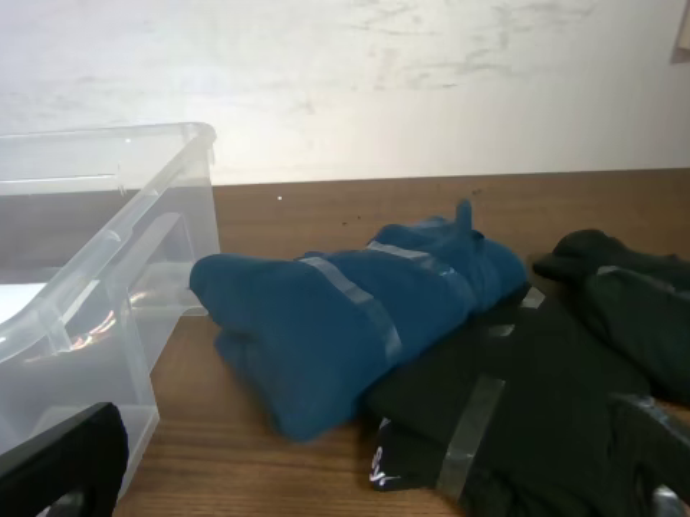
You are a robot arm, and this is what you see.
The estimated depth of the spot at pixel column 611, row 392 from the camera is 0.24 m.
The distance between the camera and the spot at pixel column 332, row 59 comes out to 0.54 m.
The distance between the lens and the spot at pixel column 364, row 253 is 0.32 m.
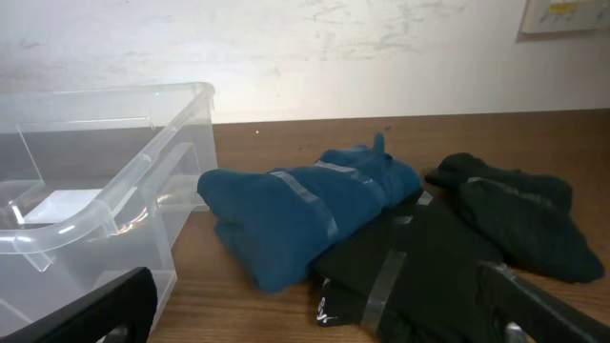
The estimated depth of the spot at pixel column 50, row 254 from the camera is 0.17 m.
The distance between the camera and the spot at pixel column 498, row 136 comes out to 0.51 m.
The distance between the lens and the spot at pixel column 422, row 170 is 0.44 m.
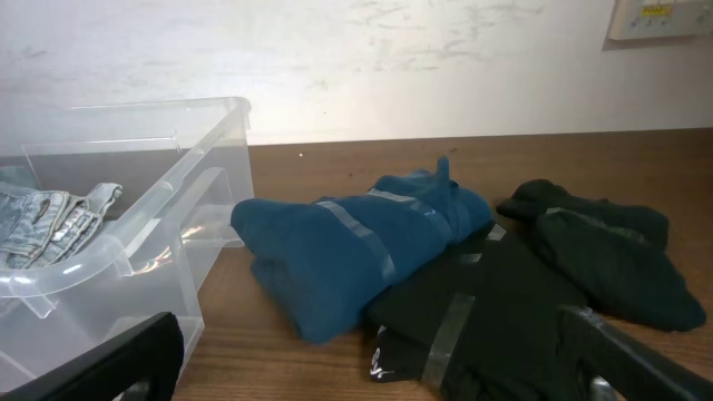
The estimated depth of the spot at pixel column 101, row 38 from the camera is 0.56 m.
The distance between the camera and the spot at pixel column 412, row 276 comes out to 0.27 m.
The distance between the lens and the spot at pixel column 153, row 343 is 0.08 m.
